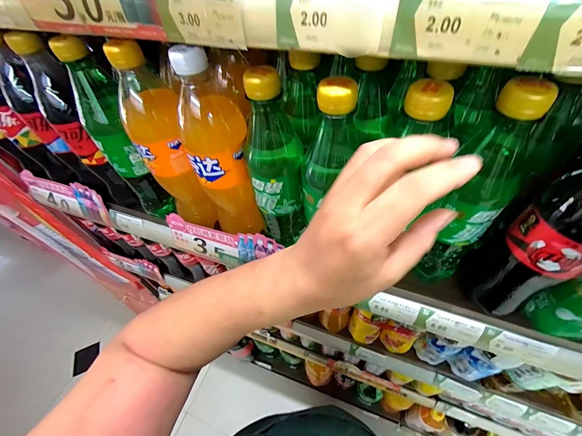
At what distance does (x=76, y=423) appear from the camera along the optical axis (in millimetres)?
200

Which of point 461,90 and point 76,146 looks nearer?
point 461,90

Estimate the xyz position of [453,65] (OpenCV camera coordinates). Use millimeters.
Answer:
(132, -124, 214)

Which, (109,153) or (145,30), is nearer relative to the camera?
(145,30)

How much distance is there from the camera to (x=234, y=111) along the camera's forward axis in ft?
0.880

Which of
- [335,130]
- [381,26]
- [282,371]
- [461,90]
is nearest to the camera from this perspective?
[381,26]

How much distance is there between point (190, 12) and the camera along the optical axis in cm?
19.2

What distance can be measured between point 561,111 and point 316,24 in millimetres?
215

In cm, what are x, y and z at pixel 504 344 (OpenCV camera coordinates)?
(24.9, 14.7, 31.1)

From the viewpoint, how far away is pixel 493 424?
66.4 cm

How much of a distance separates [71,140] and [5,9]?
0.439 feet

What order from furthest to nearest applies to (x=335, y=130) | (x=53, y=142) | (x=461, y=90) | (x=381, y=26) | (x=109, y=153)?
(x=53, y=142) → (x=109, y=153) → (x=461, y=90) → (x=335, y=130) → (x=381, y=26)

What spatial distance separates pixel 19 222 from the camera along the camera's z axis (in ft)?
2.363

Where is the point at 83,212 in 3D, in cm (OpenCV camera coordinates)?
(-37.8, -1.1, 49.9)

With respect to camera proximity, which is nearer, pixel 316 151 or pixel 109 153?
pixel 316 151

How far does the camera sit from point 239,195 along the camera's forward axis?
34.5 centimetres

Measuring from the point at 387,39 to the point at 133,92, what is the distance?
240 millimetres

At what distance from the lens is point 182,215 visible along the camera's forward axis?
0.395 metres

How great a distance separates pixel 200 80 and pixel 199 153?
77 millimetres

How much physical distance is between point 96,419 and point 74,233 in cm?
62.8

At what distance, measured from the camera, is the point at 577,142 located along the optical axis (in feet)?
0.751

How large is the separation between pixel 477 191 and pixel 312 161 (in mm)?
145

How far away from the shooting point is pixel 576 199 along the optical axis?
0.191 metres
